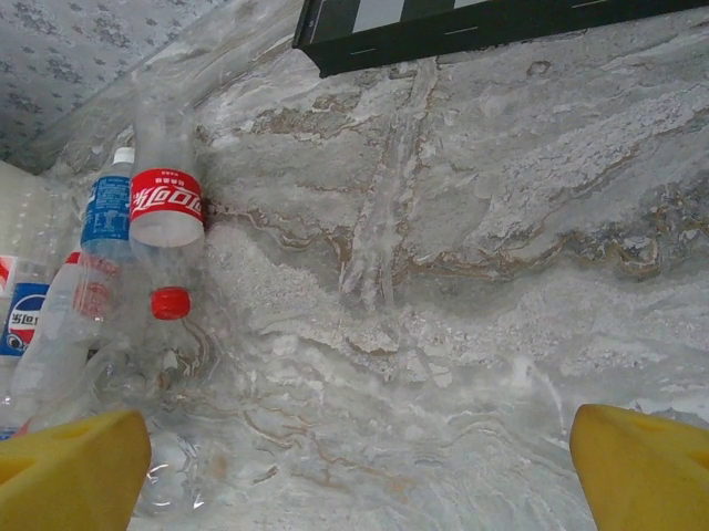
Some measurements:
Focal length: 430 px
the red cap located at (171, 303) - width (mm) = 29
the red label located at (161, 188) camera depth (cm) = 37
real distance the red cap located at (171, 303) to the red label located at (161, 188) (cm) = 10
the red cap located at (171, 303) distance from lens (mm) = 349
